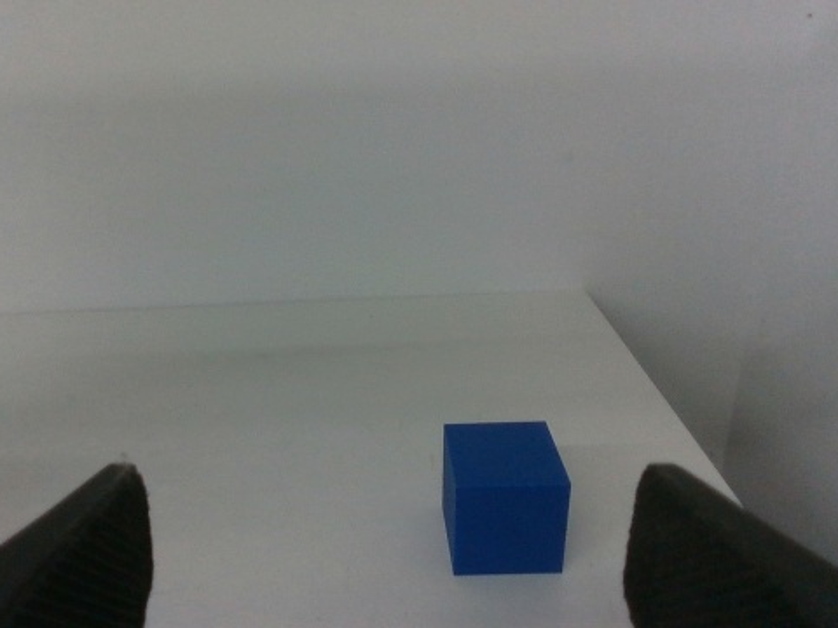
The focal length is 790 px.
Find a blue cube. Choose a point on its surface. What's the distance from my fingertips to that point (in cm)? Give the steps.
Where the fingertips would meet: pixel (384, 530), depth ≈ 11.9 cm
Blue cube: pixel (505, 498), depth ≈ 33.9 cm
Ahead = object depth - fingertip depth = 33.9 - 11.9 = 22.0 cm
Right of the fingertips ≈ 6.5 cm
Down from the fingertips ≈ 4.5 cm
Total distance = √(ahead² + right² + down²) = √(22.0² + 6.5² + 4.5²) = 23.4 cm
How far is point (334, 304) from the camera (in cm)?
65.7
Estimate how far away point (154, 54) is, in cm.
57.3
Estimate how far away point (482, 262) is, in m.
0.649
